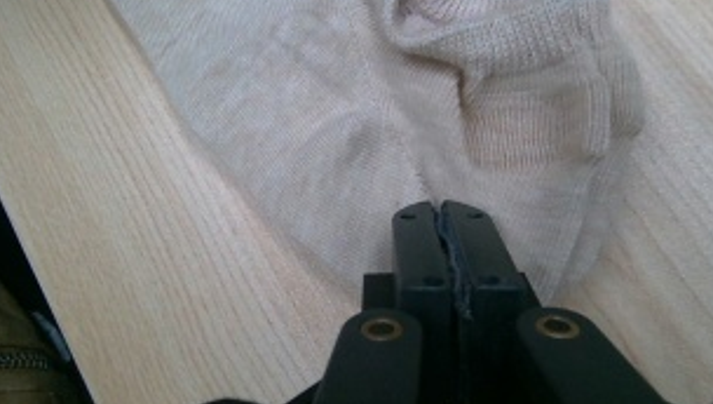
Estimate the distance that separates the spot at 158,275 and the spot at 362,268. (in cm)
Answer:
5.2 cm
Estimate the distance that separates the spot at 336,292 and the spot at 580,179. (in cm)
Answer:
6.0 cm
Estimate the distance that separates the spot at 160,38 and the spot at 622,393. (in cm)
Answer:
13.8 cm
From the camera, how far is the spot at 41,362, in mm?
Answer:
211 mm
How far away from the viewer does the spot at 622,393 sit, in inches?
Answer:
1.9 in
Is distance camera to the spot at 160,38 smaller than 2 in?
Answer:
no
